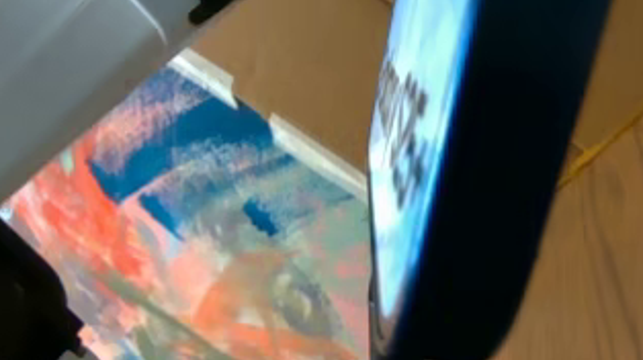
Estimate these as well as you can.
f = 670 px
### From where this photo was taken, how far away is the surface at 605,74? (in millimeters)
~712 mm.

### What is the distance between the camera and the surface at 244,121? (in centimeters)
~89.8 cm.

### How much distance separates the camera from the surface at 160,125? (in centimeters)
~93.2 cm.

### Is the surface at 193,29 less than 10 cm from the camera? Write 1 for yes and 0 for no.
0

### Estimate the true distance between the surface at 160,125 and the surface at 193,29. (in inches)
~28.6 in.

